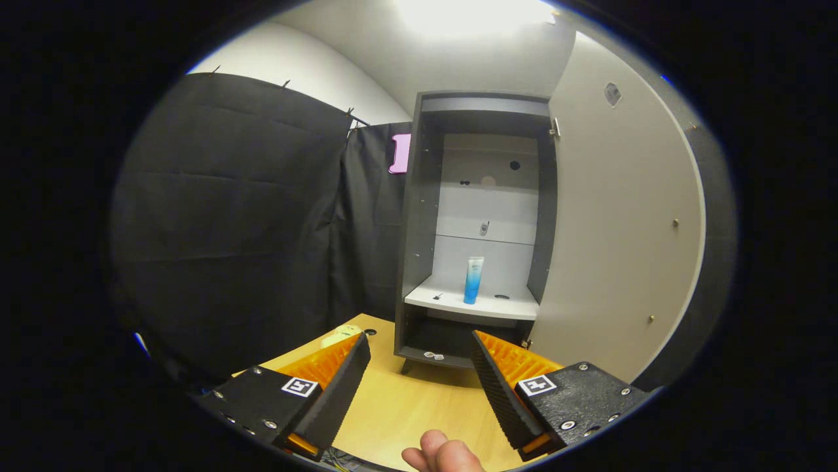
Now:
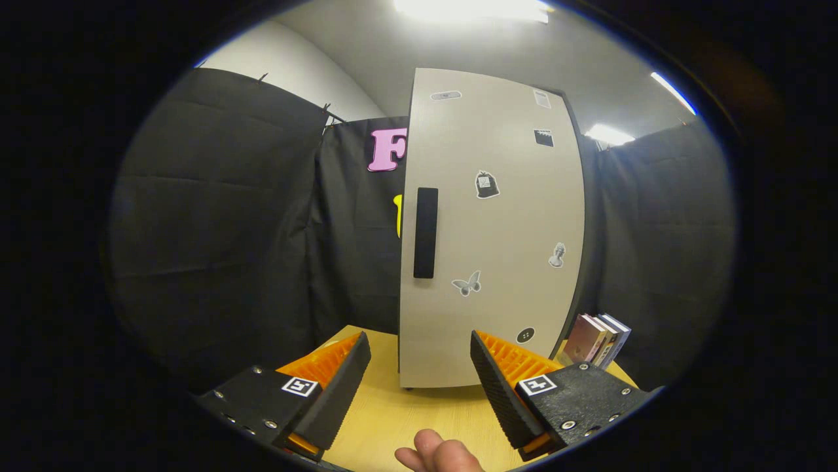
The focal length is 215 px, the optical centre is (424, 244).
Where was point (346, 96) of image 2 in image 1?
[371, 100]
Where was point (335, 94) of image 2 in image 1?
[359, 99]
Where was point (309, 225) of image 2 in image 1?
[334, 221]
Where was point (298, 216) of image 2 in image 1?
[324, 213]
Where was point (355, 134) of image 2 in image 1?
[377, 137]
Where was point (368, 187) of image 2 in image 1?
[388, 187]
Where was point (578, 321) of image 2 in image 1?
hidden
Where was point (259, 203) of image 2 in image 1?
[287, 199]
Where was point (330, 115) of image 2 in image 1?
[354, 119]
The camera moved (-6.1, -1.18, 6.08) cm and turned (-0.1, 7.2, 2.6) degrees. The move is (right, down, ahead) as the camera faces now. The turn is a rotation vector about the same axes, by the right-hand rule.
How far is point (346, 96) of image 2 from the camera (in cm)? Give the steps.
In image 1: (371, 100)
Lens distortion: too large to triangulate
Depth ≈ 136.1 cm
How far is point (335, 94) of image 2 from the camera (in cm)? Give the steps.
In image 1: (359, 99)
Lens distortion: too large to triangulate
Depth ≈ 120.6 cm
